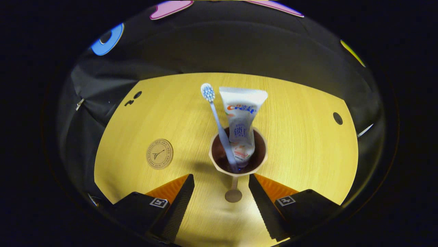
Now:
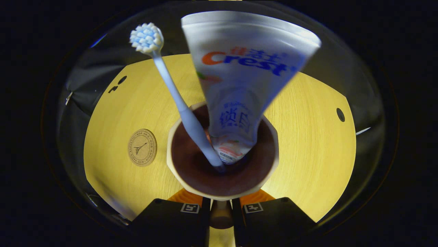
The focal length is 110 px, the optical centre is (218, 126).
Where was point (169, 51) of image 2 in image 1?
[180, 70]
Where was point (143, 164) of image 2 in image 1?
[160, 167]
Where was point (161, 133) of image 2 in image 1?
[177, 142]
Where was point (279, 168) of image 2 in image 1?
[276, 169]
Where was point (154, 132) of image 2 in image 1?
[171, 141]
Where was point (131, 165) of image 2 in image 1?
[148, 168]
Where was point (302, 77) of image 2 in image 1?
[297, 87]
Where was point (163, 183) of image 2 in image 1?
hidden
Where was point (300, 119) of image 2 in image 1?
[294, 126]
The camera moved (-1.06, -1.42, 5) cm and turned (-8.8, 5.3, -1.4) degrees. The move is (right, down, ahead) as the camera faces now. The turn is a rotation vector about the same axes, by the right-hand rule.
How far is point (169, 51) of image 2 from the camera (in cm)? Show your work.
Same point in image 1: (180, 70)
Lens distortion: too large to triangulate
Estimated depth ≈ 27.1 cm
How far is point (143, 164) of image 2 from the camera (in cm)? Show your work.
Same point in image 1: (160, 167)
Lens distortion: too large to triangulate
Estimated depth ≈ 18.2 cm
